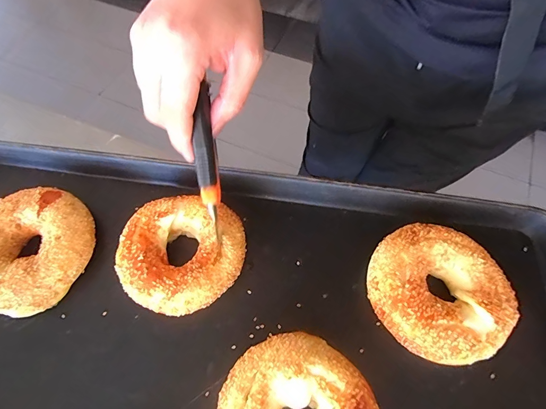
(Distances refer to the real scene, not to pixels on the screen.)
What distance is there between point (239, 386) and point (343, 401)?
72mm

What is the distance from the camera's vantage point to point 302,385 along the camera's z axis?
234 millimetres

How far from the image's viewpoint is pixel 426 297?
0.872ft

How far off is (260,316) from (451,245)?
6.68 inches

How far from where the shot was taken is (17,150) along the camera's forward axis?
327 mm

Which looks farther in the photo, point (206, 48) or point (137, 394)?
point (137, 394)

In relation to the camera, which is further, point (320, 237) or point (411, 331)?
point (320, 237)

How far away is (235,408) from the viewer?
0.752 ft

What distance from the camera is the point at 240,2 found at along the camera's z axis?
238 mm

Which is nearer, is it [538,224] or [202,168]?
[202,168]

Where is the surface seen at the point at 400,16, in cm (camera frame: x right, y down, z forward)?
(16.1, -24.1, 44.1)

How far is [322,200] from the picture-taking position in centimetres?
33.2

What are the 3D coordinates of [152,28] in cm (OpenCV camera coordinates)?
(-8.1, -11.7, 21.7)

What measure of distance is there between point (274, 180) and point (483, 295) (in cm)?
19.2

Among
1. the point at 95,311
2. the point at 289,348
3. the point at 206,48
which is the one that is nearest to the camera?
the point at 206,48

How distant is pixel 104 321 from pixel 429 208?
32.0 cm

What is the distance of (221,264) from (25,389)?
18.5cm

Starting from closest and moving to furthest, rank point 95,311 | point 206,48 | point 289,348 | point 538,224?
point 206,48, point 289,348, point 95,311, point 538,224

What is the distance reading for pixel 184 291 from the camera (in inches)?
10.19

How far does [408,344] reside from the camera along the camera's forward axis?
0.868 ft

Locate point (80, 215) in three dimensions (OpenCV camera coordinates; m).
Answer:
(-0.177, 0.011, 0.298)

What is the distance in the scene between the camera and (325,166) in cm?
71.8

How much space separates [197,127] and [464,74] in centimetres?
35.8
